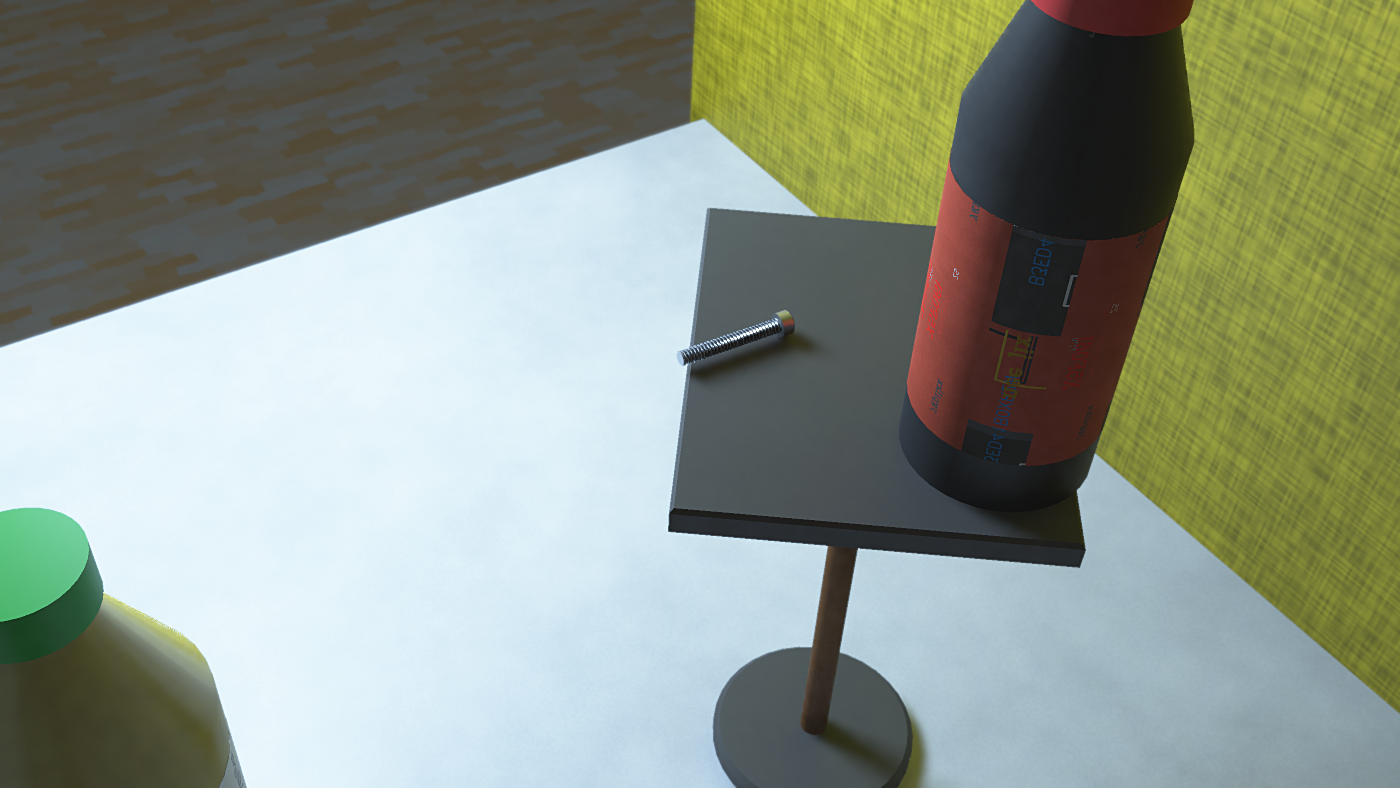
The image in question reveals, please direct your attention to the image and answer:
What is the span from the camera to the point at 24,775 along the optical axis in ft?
0.998

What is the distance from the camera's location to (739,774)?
1.517 feet

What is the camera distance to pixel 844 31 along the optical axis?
625 mm

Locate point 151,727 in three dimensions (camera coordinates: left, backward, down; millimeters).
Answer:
(117, -316, 71)

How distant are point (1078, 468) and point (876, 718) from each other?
17.6 centimetres

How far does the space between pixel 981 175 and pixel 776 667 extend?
250mm

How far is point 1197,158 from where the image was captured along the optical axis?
48.8cm

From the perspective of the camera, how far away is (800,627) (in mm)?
515

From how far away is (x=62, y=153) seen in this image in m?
2.016

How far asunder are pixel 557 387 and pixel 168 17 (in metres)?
1.949

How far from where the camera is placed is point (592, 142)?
2.093 metres

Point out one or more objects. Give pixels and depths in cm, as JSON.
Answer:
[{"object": "bolt", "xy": [739, 338], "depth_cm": 36.5}]

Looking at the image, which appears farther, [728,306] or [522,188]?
[522,188]

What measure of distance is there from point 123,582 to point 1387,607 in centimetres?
42.9

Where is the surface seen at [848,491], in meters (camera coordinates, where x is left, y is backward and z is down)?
(-0.034, -0.335, 0.022)

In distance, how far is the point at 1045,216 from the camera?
278mm

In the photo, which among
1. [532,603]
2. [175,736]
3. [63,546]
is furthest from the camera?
[532,603]

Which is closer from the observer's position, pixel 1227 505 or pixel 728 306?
pixel 728 306
